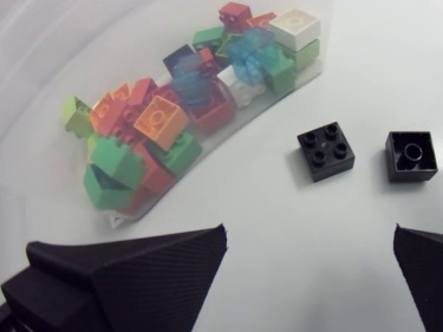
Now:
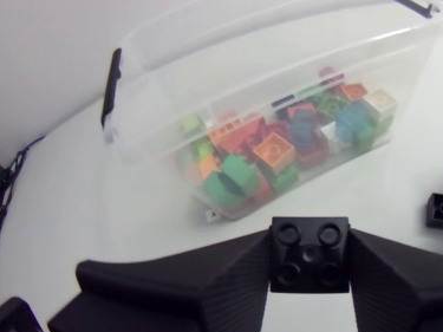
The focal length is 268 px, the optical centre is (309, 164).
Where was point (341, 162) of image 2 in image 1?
[258, 113]
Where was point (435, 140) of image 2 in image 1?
[383, 63]
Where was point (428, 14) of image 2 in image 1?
out of view
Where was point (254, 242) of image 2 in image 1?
on the gripper
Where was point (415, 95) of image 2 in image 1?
[349, 16]
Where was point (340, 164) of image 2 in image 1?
[256, 117]
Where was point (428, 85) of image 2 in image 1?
[365, 4]
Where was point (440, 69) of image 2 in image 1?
out of view
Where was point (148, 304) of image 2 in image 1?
on the gripper
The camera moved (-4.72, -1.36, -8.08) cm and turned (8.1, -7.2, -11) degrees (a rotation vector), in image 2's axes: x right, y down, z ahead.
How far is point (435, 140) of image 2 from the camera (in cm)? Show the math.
In image 1: (383, 63)
Lens distortion: too large to triangulate
Depth by eye: about 31.9 cm
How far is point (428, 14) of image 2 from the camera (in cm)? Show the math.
In image 1: out of view, so can't triangulate
Depth by eye: about 20.4 cm
